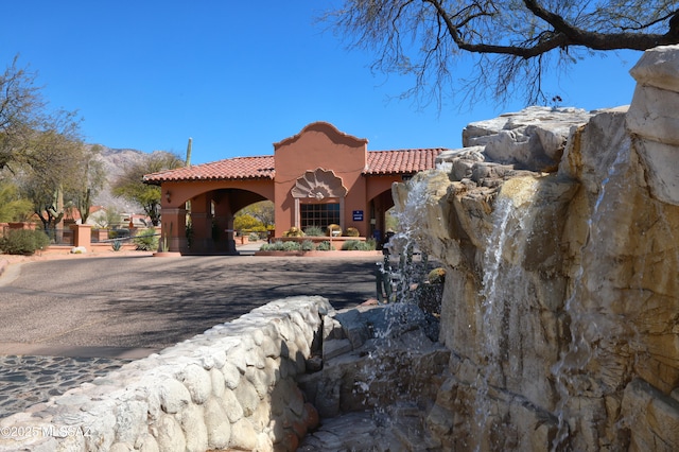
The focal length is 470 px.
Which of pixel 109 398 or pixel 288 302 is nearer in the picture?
pixel 109 398

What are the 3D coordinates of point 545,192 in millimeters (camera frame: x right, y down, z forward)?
(1208, -196, 2742)

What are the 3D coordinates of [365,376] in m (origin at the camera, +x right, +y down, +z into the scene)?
(0.26, 1.53, 4.77)

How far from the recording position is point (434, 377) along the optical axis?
4223mm

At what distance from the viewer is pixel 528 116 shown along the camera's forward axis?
14.3 feet

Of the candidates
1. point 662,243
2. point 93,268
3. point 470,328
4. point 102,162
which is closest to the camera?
point 662,243

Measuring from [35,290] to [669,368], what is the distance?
12.0m

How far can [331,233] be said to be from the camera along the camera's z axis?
18719 millimetres

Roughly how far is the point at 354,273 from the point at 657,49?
1042 centimetres

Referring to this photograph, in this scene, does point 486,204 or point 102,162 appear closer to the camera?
point 486,204

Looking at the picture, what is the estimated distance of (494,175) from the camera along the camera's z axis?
3.45 m

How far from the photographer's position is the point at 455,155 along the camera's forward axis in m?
4.36

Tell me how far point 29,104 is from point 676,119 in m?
20.4

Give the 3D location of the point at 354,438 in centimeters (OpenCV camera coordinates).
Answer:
(14, 194, 428)

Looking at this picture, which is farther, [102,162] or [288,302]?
[102,162]

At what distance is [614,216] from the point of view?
2.34m

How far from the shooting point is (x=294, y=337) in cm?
512

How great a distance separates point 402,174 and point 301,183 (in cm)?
440

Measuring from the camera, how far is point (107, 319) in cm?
772

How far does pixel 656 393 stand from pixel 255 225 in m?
46.3

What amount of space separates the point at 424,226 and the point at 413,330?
1.55 m

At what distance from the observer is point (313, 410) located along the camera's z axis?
4672mm

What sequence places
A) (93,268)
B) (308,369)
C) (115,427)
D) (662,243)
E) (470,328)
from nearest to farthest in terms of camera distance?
(662,243) → (115,427) → (470,328) → (308,369) → (93,268)
